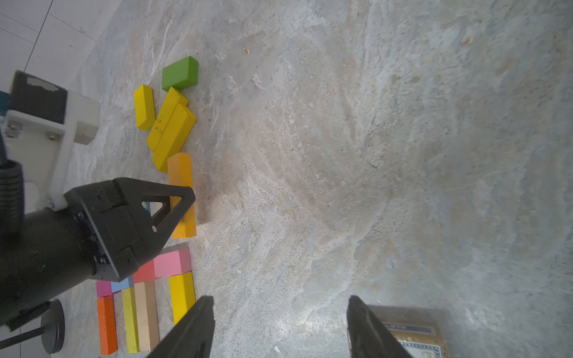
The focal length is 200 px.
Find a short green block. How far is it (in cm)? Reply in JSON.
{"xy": [180, 73], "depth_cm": 27.2}
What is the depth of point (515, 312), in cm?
12.2
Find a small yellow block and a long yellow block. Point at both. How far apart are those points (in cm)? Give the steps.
Small yellow block: at (144, 93), depth: about 32.0 cm
Long yellow block: at (182, 121), depth: about 26.7 cm
Offset in the image plane: about 10.3 cm
Depth offset = 32.0 - 26.7 = 5.3 cm
Total distance = sqrt(offset in the image plane^2 + depth offset^2) = sqrt(10.3^2 + 5.3^2) = 11.6 cm
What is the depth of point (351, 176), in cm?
17.1
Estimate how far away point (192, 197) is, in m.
0.234
